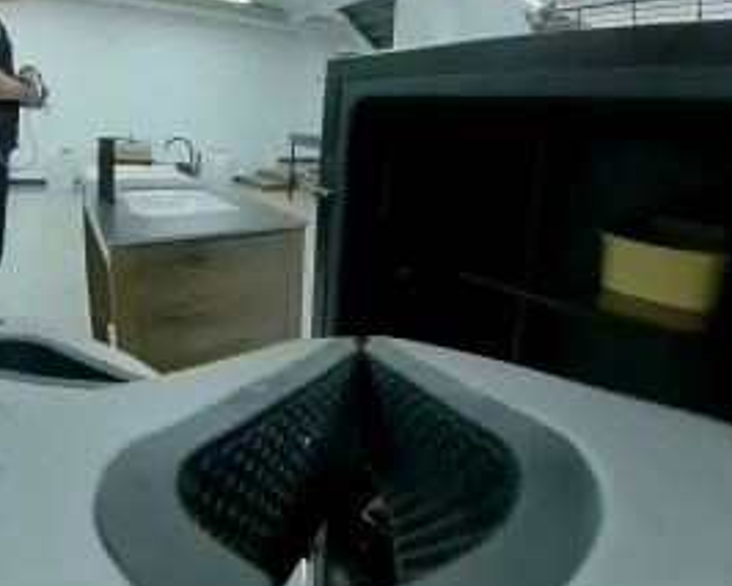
> Depth of the spot at 284,317 from the viewer (centimeters)? Format: JSON
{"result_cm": 112.3}
> For this image, determine the depth of the spot at 202,334. (in centimeters) Format: JSON
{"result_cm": 99.4}
> How far is the spot at 191,221 from where the picture was taken (centimeters)? Format: JSON
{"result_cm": 98.4}
> Which one is closer to the lens, the spot at 232,304 or the spot at 560,42, in this image? Format: JSON
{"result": "spot at 560,42"}
> Give the depth of the spot at 160,306 relative to the camera. (in centimeters) Format: JSON
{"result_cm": 90.5}
